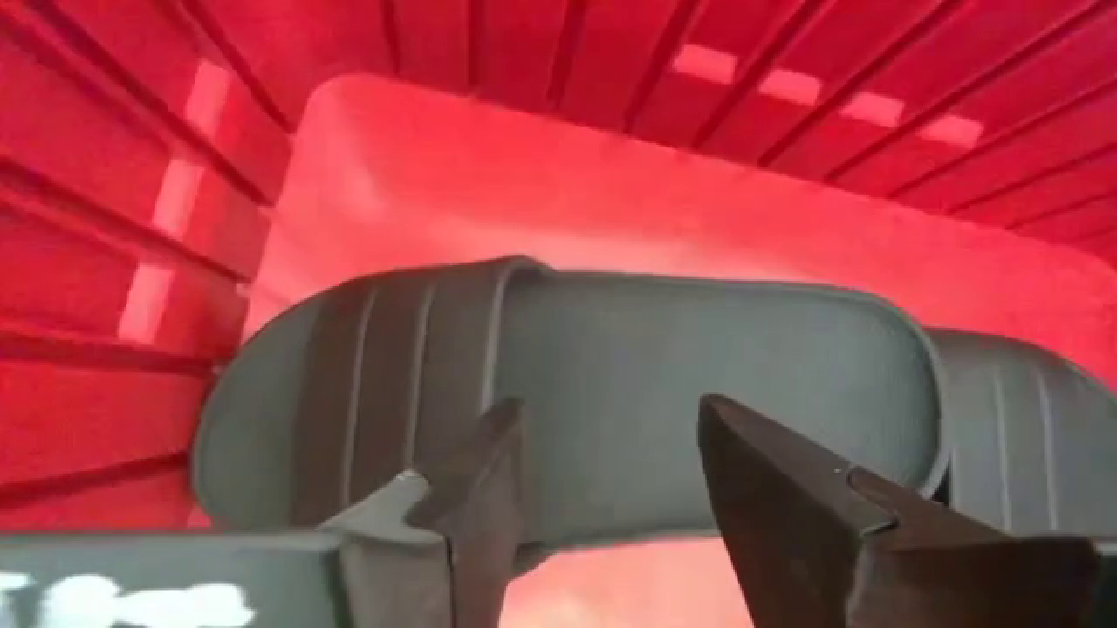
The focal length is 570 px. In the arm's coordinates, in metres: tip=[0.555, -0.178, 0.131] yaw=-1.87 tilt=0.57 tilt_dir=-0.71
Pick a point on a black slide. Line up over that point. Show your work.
Black slide: pixel (698, 375)
Where the gripper would land: (547, 410)
Error right in the image ≈ 0.047 m
Error up in the image ≈ 0.011 m
Image right, in the arm's axes = (cos(yaw), sin(yaw)) = (cos(-1.87), sin(-1.87)) = (-0.295, -0.956)
Image up, in the arm's axes = (-sin(yaw), cos(yaw)) = (0.956, -0.295)
Move = error right · image right + error up · image up = 0.047 · (-0.295, -0.956) + 0.011 · (0.956, -0.295) = (-0.003, -0.048) m
New position = tip + move = (0.555, -0.178) + (-0.003, -0.048) = (0.552, -0.226) m
Distance to move = √((-0.003)² + (-0.048)²) = 0.048 m
Lined up already (within 0.02 m)? 0.048 ≥ 0.02, so no
